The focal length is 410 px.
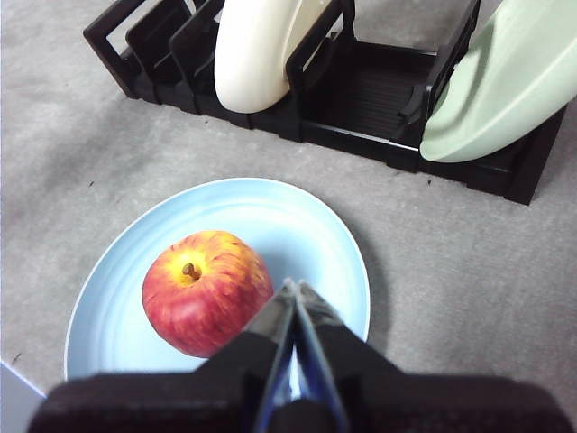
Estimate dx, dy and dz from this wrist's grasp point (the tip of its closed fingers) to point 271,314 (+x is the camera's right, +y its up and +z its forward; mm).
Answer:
(-6, 0, -28)

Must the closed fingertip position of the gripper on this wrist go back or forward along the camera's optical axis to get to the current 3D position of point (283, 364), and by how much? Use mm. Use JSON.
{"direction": "back", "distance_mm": 30}

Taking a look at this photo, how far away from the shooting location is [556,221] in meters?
0.26

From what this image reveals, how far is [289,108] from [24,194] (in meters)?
0.27

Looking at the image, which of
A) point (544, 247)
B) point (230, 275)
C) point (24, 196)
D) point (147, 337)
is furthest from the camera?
point (24, 196)

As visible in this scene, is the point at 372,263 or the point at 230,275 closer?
the point at 230,275

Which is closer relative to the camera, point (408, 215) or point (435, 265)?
point (435, 265)

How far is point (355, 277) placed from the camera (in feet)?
0.83

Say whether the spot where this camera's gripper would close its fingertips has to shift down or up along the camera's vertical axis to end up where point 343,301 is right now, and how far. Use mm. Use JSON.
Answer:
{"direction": "down", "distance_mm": 29}

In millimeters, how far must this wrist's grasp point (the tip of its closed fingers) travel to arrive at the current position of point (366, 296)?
115

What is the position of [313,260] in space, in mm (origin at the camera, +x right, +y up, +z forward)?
(12, -31, 283)

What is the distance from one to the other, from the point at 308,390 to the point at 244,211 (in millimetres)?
221

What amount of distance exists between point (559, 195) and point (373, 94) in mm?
164

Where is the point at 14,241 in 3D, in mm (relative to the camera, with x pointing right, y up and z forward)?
(-249, -23, 362)

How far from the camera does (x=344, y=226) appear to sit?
0.875ft

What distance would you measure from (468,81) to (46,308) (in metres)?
0.37

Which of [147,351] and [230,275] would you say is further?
[147,351]

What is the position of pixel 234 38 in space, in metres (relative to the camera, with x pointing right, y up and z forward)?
(-0.034, 0.099, 0.229)

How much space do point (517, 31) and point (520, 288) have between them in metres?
0.18

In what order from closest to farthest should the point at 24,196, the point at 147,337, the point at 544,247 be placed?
the point at 544,247 → the point at 147,337 → the point at 24,196

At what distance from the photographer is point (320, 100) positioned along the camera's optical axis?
0.35 m

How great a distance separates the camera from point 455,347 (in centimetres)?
23.7

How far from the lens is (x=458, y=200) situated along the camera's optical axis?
0.29 meters

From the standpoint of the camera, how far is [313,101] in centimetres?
34.3

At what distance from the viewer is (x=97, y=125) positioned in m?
0.42

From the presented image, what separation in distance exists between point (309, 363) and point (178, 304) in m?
0.13

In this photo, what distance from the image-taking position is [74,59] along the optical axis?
50.9cm
